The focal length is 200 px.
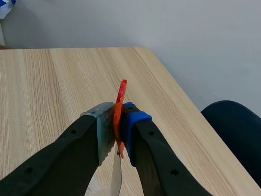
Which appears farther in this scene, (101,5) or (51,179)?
(101,5)

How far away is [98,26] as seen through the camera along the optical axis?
0.806m

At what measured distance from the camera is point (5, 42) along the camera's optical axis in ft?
3.086

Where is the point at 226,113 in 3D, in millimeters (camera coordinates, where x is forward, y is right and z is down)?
(579, 290, 47)

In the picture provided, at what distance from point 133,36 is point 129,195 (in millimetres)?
614

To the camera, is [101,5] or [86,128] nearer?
[86,128]

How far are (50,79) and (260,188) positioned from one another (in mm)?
651

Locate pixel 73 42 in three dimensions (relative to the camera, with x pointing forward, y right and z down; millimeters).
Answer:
(874, -250, -243)

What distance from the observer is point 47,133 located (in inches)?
17.84

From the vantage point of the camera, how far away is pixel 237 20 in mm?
687

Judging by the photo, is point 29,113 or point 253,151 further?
point 253,151

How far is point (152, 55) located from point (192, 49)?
16.7 cm

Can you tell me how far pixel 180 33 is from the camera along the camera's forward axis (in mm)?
763

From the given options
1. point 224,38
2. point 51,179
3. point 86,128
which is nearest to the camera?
point 51,179

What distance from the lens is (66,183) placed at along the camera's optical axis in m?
0.076

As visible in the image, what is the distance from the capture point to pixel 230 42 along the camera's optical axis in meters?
0.741

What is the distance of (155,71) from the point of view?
0.723 metres

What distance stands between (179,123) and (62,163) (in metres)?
0.524

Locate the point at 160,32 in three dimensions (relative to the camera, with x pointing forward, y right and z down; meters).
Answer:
(0.776, 0.119, -0.258)

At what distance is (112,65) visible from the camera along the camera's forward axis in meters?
0.690

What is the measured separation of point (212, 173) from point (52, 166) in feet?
1.604

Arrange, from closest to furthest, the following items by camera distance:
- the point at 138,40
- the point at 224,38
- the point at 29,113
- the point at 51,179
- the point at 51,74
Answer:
1. the point at 51,179
2. the point at 29,113
3. the point at 51,74
4. the point at 224,38
5. the point at 138,40

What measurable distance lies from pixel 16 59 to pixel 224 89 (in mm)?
824
